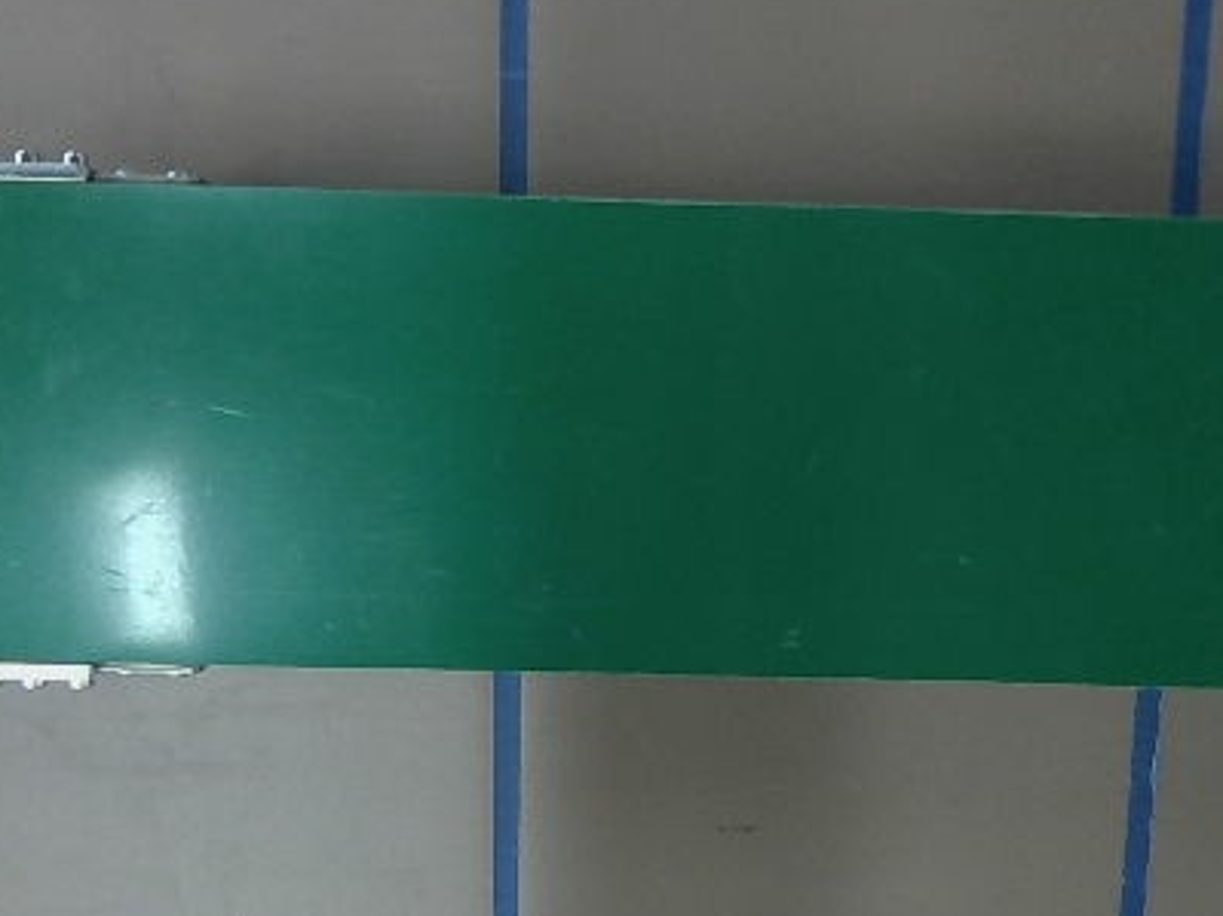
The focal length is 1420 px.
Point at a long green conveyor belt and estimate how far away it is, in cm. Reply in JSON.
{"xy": [167, 424], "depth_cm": 44.2}
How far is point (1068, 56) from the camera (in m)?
0.50
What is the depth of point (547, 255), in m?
0.44
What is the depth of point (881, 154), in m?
0.51
